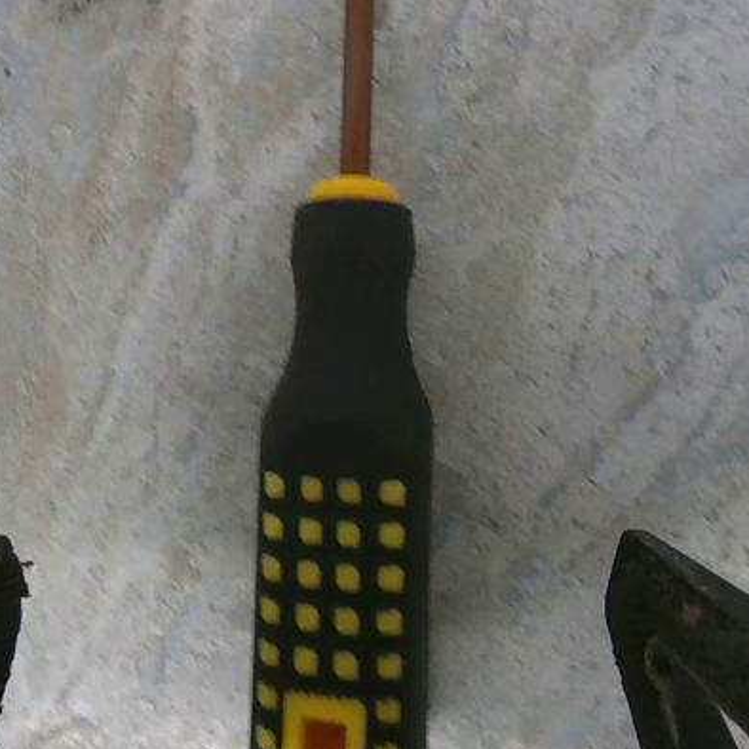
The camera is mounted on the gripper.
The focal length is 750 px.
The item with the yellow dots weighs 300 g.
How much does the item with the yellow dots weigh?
It weighs 300 g.
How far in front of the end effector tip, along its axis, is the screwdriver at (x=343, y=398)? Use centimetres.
1.5 cm.
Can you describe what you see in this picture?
A screwdriver with a black and yellow handle lies on a mottled grey-white surface, with dark gripper jaws visible at the lower left and right edges.
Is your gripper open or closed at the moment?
My gripper is open.
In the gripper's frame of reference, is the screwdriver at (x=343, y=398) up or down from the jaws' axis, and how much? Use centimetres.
Up 1.7 cm.
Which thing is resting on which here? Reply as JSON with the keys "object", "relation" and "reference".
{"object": "screwdriver", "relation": "on", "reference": "mottled grey-white surface"}
